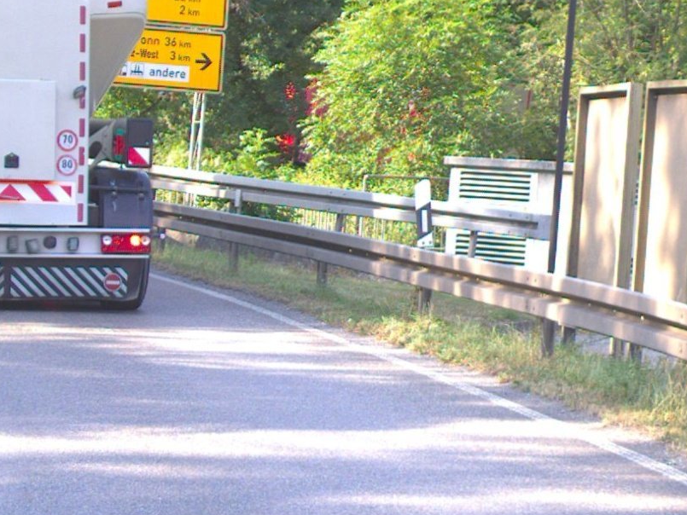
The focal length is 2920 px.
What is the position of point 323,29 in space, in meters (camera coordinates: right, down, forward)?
(-0.37, -4.18, 53.84)

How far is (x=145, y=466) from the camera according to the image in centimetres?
1337

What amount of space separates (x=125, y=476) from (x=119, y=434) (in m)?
1.55

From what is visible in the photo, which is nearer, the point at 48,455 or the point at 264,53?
the point at 48,455

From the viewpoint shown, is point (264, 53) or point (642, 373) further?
point (264, 53)

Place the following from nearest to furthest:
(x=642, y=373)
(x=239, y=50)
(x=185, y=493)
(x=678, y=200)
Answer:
(x=185, y=493) → (x=642, y=373) → (x=678, y=200) → (x=239, y=50)

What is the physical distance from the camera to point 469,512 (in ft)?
39.5

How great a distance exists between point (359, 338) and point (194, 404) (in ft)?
20.7

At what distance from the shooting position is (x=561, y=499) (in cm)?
1257

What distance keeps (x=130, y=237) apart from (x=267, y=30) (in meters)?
31.7

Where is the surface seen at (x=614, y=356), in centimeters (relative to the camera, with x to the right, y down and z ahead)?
(192, 70, 2079)

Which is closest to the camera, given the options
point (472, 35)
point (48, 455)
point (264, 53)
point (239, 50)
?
point (48, 455)

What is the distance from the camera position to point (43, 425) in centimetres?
1517

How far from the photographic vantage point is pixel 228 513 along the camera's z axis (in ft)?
38.6

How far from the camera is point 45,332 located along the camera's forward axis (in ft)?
72.9

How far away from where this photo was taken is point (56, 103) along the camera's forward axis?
962 inches

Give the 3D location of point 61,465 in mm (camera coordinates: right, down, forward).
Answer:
(-1281, 938, 13312)

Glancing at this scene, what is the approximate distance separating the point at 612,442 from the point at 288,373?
13.3 feet

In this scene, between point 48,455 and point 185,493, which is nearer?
point 185,493

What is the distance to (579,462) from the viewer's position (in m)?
14.1

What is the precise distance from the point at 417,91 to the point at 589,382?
27052 millimetres

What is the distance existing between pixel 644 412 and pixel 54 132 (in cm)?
926

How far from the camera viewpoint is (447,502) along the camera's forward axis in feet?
40.6
